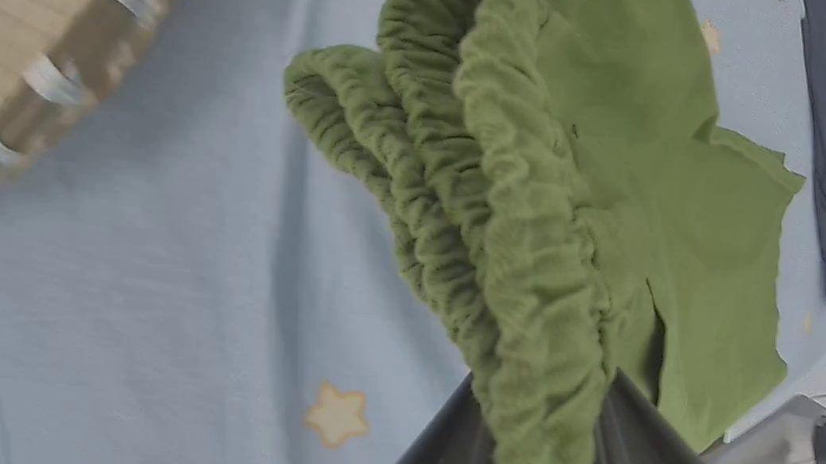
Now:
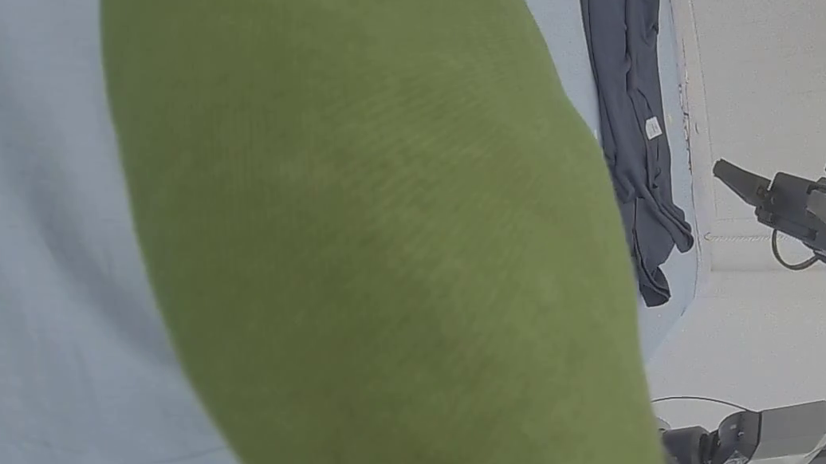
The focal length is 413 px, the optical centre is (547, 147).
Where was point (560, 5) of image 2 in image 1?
[789, 45]
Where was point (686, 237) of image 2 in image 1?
out of view
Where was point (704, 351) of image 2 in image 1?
out of view
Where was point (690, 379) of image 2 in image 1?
out of view
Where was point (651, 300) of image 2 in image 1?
out of view
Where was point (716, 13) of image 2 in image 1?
out of view
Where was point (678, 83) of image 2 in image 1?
out of view
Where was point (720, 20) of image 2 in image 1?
out of view
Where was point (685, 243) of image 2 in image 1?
out of view
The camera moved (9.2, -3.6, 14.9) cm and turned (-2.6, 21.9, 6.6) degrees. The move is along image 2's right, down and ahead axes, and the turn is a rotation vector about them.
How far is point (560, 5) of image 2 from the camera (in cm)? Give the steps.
In image 1: (789, 45)
Lens distortion: too large to triangulate
Depth by eye ≈ 45.4 cm
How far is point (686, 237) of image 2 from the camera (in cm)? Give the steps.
In image 1: out of view, so can't triangulate
Depth by eye ≈ 68.2 cm
